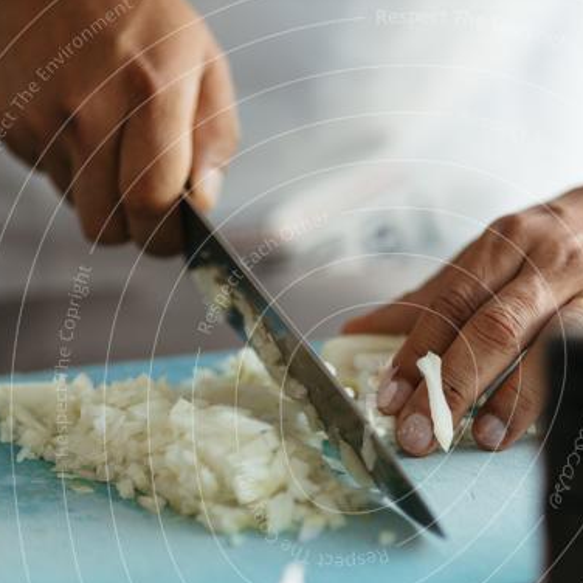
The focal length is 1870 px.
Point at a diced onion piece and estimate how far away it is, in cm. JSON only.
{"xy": [438, 399], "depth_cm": 80.5}
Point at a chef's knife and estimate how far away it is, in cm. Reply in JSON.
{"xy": [295, 360], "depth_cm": 82.5}
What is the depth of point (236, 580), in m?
0.76
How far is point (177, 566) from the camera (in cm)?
76.6
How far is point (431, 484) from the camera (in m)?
0.80
